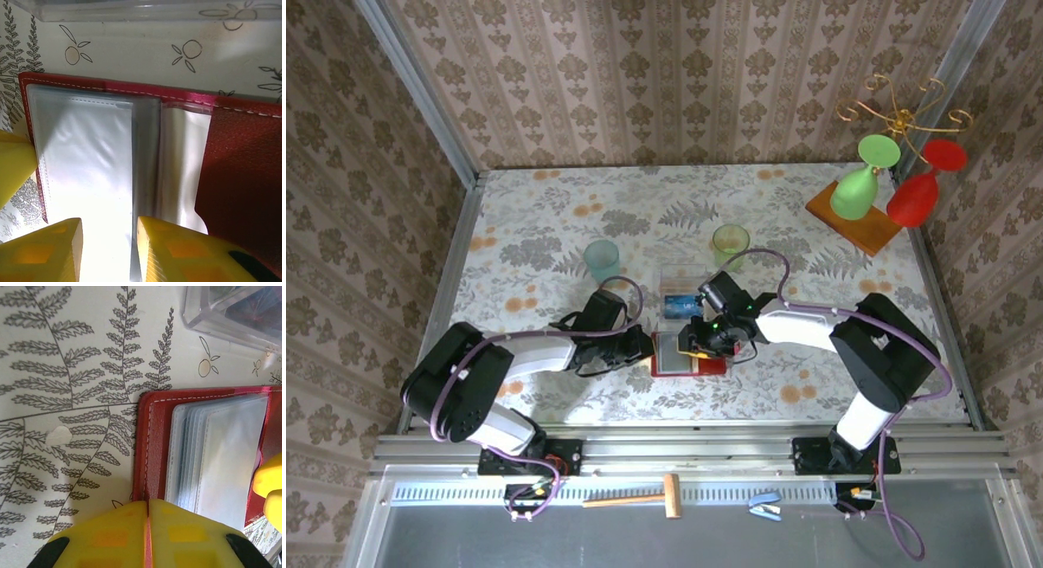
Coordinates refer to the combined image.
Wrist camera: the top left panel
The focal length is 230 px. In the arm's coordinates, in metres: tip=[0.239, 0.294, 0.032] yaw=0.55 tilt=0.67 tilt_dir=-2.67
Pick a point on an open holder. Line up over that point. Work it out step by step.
Open holder: pixel (246, 158)
Spot straight below the gripper: (123, 215)
Offset right in the picture: about 0.039 m
Offset up in the picture: about 0.036 m
Picture right, in the arm's axes = (cos(yaw), sin(yaw)) = (cos(0.55), sin(0.55)) = (0.853, 0.523)
Picture up, in the arm's axes = (-sin(yaw), cos(yaw)) = (-0.523, 0.853)
Move = offset right * picture right + offset up * picture up = 0.039 * (0.853, 0.523) + 0.036 * (-0.523, 0.853) = (0.014, 0.051) m
Target = tip + move = (0.239, 0.294) + (0.014, 0.051) = (0.253, 0.345) m
Length of the move = sqrt(0.014^2 + 0.051^2) = 0.053 m
Lined up already (within 0.02 m)? 0.053 >= 0.02, so no
